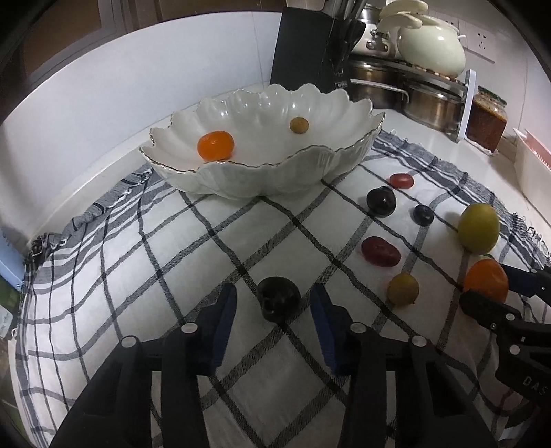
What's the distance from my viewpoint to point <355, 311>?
Estimated at 127 mm.
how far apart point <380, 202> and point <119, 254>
Somewhere around 263 mm.
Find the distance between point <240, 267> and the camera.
Around 161 mm.
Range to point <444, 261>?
Point <444, 261> sits about 137 mm away.
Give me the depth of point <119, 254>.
Roughly 184 mm from the viewpoint.
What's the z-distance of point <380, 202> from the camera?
Roughly 165 mm.
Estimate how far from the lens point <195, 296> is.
Roughly 147 mm.
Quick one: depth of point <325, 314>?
It's about 86 mm away.
